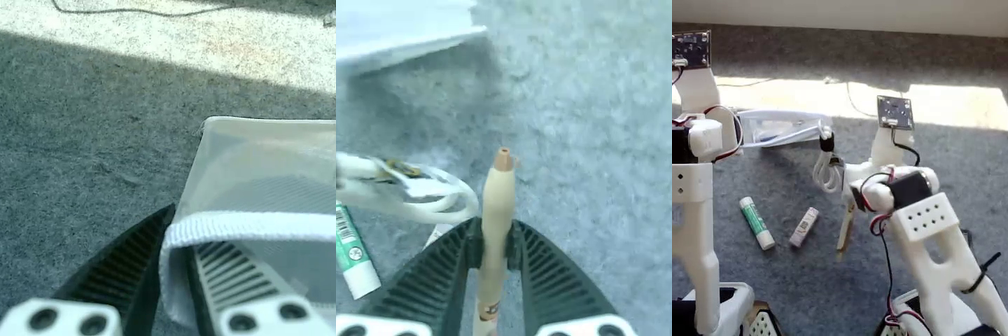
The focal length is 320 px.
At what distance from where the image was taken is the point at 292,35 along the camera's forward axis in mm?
295

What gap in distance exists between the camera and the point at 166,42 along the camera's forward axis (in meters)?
0.301

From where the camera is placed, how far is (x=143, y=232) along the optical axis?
0.388ft

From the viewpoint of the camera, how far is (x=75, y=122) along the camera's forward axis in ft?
0.968

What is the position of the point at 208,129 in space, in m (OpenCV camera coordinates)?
(0.037, -0.035, 0.281)

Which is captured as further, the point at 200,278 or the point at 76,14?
the point at 76,14

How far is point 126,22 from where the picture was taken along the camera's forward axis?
305 mm

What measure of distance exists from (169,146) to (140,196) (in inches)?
2.07

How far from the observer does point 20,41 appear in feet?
1.013

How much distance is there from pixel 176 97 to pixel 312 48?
0.445ft

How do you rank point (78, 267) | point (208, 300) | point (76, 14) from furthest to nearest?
point (76, 14), point (78, 267), point (208, 300)

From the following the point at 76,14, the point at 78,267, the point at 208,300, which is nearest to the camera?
the point at 208,300

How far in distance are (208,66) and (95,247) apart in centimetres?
19.4

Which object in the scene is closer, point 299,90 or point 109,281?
point 109,281

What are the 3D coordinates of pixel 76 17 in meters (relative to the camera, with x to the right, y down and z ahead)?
(-0.087, -0.144, 0.309)

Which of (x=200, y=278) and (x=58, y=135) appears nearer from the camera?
(x=200, y=278)

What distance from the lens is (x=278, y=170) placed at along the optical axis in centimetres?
26.3

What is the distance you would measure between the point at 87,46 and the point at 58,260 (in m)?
0.197

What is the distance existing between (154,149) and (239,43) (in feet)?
0.425

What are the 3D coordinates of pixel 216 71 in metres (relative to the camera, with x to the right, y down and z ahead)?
(0.045, -0.090, 0.294)

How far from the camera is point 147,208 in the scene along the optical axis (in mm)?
281

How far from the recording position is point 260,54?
29.4cm

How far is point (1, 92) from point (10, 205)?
10.5 cm
